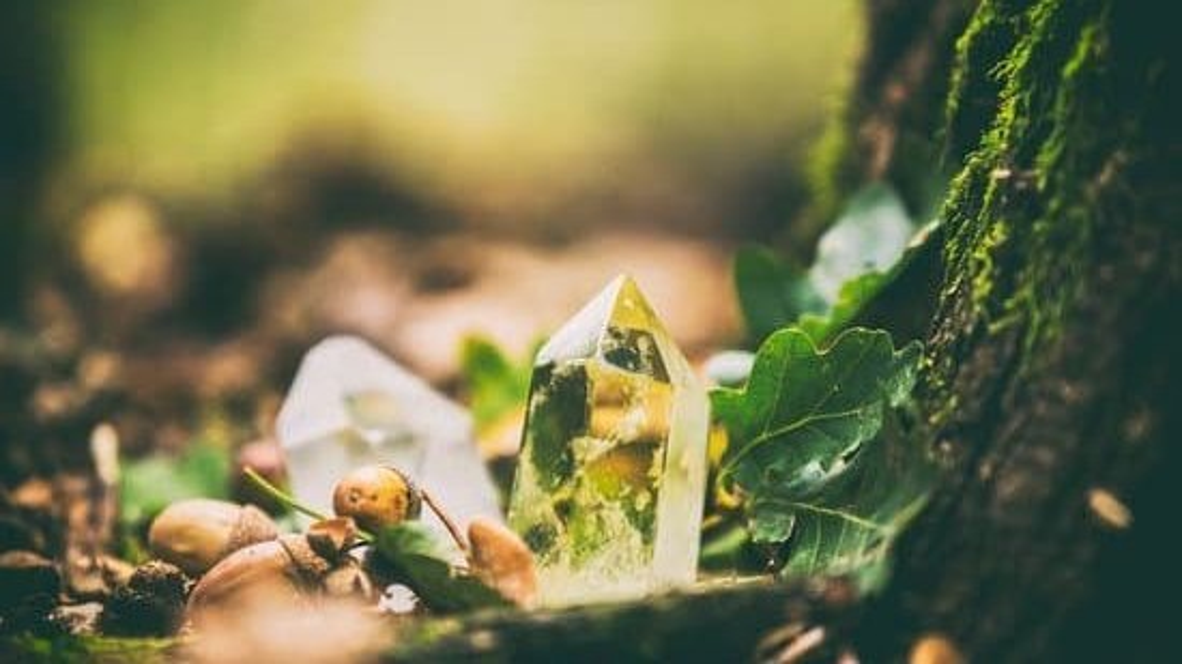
Input: Determine whether the green leaf at <824, 448> is narrower than 2.1 centimetres.
Output: No
Input: I'm wondering whether the clear crystal at <613, 454> is less wide than 2 centimetres.
Output: No
Input: What's the overall length of the acorn at <286, 570>? Spell it out.
Output: Three centimetres
Input: How far into the scene is the clear crystal at <613, 454>, counting from the camera? Spell it out.
Output: Twenty-eight centimetres
Input: Compute the real length of the clear crystal at <613, 454>. Spell it out.
Output: Six centimetres
